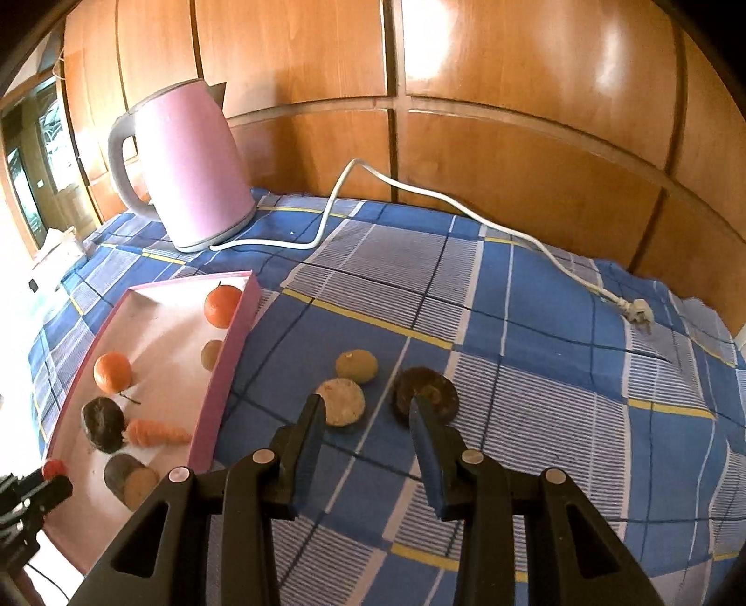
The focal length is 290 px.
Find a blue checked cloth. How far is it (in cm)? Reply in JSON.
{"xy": [470, 301], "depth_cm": 25.4}
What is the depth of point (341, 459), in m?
0.17
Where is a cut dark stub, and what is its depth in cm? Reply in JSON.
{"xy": [420, 382], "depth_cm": 18.0}
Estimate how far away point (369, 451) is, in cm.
17.1
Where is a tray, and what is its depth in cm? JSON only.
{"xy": [156, 325], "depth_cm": 24.7}
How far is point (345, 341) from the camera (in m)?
0.23
